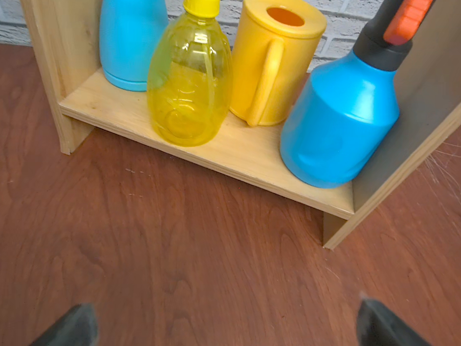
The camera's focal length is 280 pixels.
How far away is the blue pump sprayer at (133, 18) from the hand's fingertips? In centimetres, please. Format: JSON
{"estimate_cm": 28.6}

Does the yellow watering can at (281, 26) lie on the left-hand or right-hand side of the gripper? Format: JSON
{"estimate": "right"}

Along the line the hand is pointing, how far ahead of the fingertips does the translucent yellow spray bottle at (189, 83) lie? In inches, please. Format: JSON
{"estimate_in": 7.7}

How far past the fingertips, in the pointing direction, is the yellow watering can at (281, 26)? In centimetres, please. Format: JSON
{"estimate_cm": 23.5}

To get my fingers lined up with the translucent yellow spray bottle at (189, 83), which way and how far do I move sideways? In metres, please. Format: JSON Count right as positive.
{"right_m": -0.036}

